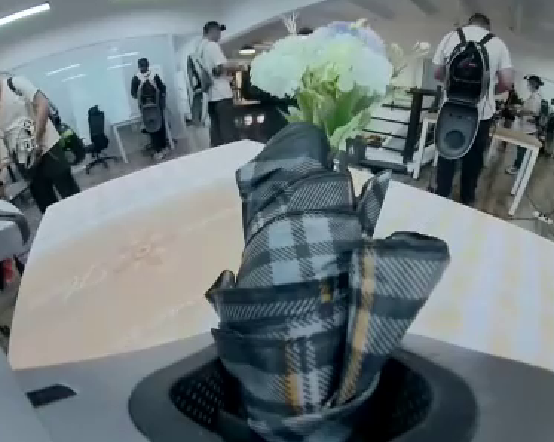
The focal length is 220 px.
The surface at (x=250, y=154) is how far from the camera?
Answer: It's 79.3 cm away.
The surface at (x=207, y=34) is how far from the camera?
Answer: It's 211.1 cm away.
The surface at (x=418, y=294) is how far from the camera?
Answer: It's 6.9 cm away.
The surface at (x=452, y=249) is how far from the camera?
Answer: It's 31.4 cm away.
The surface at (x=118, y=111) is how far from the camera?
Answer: It's 364.5 cm away.
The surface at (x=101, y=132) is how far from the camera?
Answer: It's 346.7 cm away.
